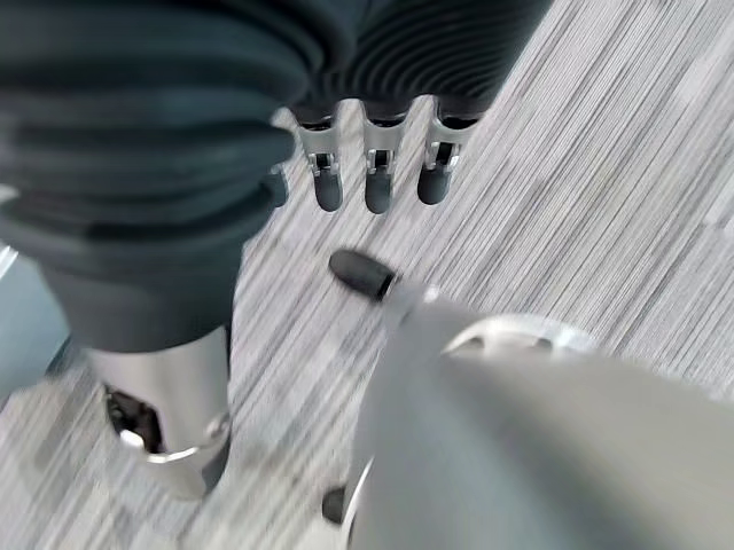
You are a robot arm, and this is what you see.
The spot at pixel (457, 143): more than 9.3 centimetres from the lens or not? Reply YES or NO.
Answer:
YES
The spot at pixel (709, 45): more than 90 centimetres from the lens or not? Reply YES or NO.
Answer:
NO
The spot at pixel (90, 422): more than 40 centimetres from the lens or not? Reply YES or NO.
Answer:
YES
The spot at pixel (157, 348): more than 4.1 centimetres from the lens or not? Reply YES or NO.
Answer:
YES
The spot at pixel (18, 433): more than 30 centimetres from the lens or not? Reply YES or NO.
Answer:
YES
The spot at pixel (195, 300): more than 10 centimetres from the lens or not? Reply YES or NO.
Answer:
NO
